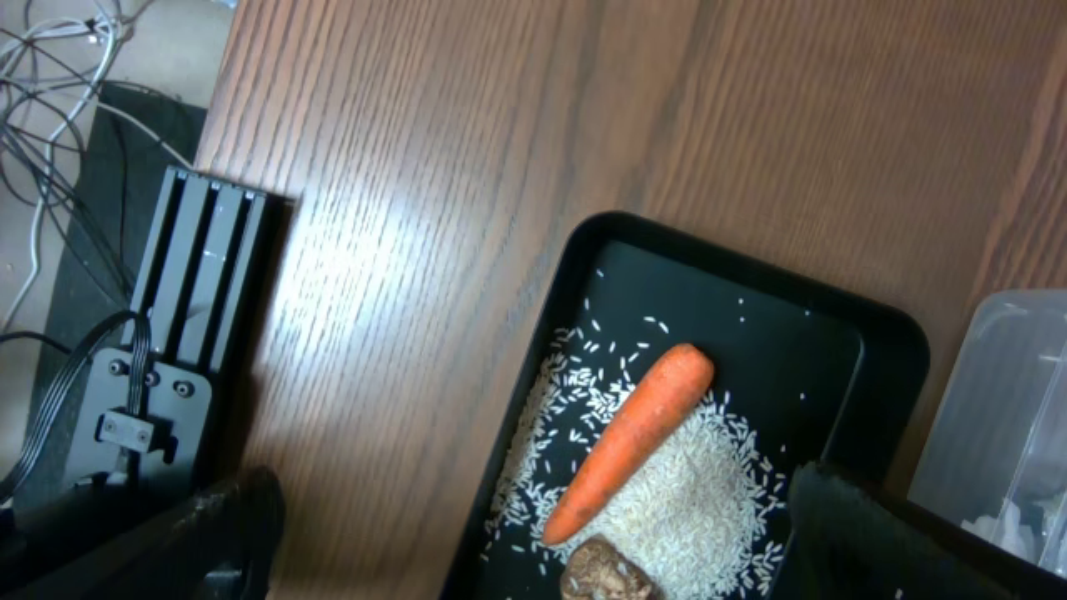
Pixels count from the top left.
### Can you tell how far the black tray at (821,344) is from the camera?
About 29.8 centimetres from the camera.

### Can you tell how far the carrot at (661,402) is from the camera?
About 27.7 centimetres from the camera.

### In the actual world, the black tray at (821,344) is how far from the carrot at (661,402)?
They're about 10.0 centimetres apart.

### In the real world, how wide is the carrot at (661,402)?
Approximately 2.7 centimetres.

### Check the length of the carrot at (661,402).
I make the carrot at (661,402) about 13.5 centimetres.

